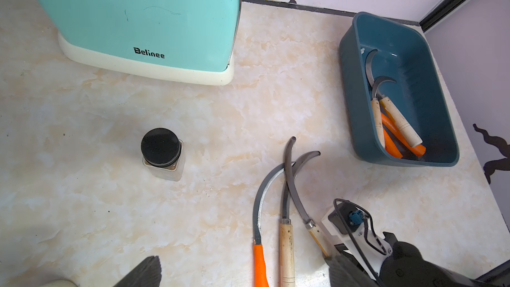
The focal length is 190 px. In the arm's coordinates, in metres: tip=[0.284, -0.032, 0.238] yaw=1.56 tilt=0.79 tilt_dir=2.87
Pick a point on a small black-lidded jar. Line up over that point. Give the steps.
Small black-lidded jar: at (161, 148)
Spot straight below the gripper: (208, 236)
Offset right in the picture ≈ -0.066 m
Offset up in the picture ≈ 0.096 m
Picture right, in the arm's axes = (cos(yaw), sin(yaw)) = (cos(1.56), sin(1.56)) = (0.011, 1.000)
Picture up, in the arm's axes = (-sin(yaw), cos(yaw)) = (-1.000, 0.011)
Move = offset right * picture right + offset up * picture up = -0.066 * (0.011, 1.000) + 0.096 * (-1.000, 0.011) = (-0.097, -0.065) m
Target = tip + move = (0.284, -0.032) + (-0.097, -0.065) = (0.187, -0.097) m
Distance to move = sqrt((-0.097)^2 + (-0.065)^2) = 0.117 m
Lined up before the move (within 0.02 m)? 0.117 >= 0.02, so no
